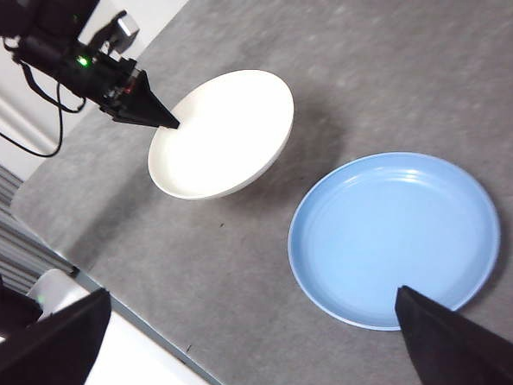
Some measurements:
To set a sponge in the same half of the image as the blue plate at (395,238), should the robot put it in the right or left half?
Answer:
right
Which side of centre, left or right, is the only one the blue plate at (395,238) is absent from?
Answer:
left
